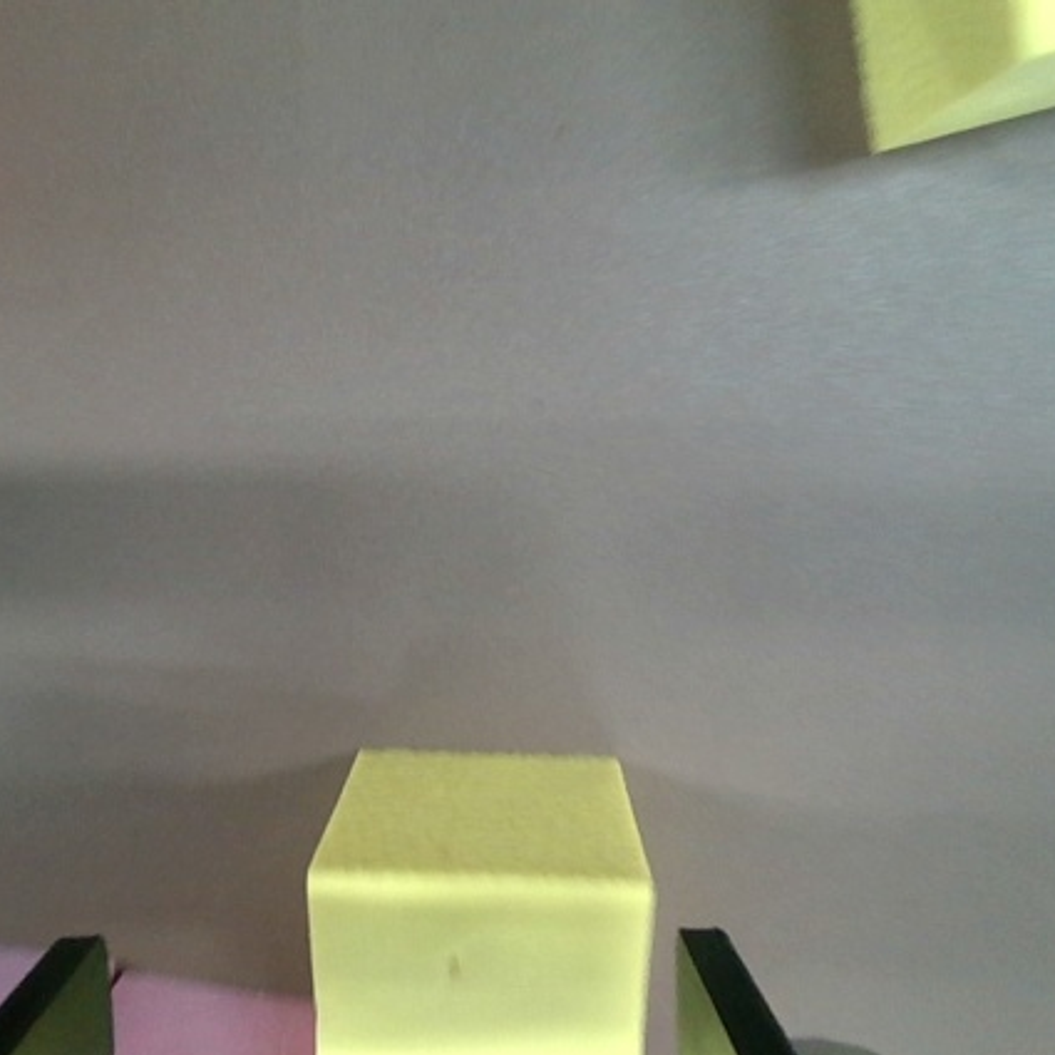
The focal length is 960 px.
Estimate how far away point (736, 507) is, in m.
0.206
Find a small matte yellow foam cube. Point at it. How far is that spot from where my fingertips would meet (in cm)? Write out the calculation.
Where the fingertips would meet: pixel (394, 949), depth: about 16.4 cm
Small matte yellow foam cube: pixel (482, 899), depth: about 16.2 cm
Ahead = object depth - fingertip depth = 16.2 - 16.4 = -0.2 cm
Right of the fingertips: about 1.5 cm
Down from the fingertips: about -0.9 cm
Straight-line distance = sqrt(ahead^2 + right^2 + down^2) = sqrt((-0.2)^2 + 1.5^2 + (-0.9)^2) = 1.8 cm
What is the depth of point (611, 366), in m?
0.202
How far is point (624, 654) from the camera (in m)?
0.215
